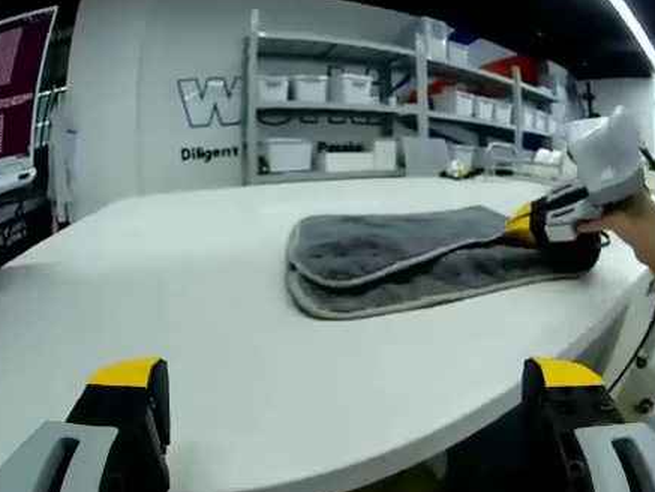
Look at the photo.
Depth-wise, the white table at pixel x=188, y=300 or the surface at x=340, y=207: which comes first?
The white table at pixel x=188, y=300.

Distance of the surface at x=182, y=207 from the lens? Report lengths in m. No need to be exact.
0.76 m.

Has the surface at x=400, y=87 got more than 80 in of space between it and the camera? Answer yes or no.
Yes.

